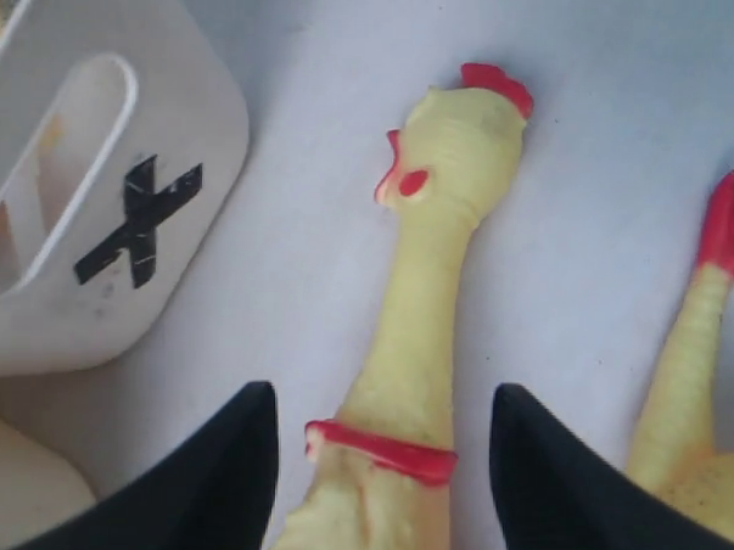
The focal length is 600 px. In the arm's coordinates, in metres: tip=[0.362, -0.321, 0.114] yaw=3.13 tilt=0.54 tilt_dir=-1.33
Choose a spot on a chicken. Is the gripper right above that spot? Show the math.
Chicken: pixel (369, 523)
Spot straight below the gripper: (417, 401)
Offset right in the image ≈ -0.012 m
Offset up in the image ≈ -0.031 m
Image right, in the arm's axes = (cos(yaw), sin(yaw)) = (cos(3.13), sin(3.13)) = (-1.000, 0.012)
Image up, in the arm's axes = (-sin(yaw), cos(yaw)) = (-0.012, -1.000)
Move = offset right × image right + offset up × image up = -0.012 × (-1.000, 0.012) + (-0.031) × (-0.012, -1.000) = (0.012, 0.031) m
Goal = tip + move = (0.362, -0.321) + (0.012, 0.031) = (0.374, -0.290) m
Distance to move = √(0.012² + 0.031²) = 0.033 m
Lined up (within 0.02 m)? 0.033 ≥ 0.02, so no
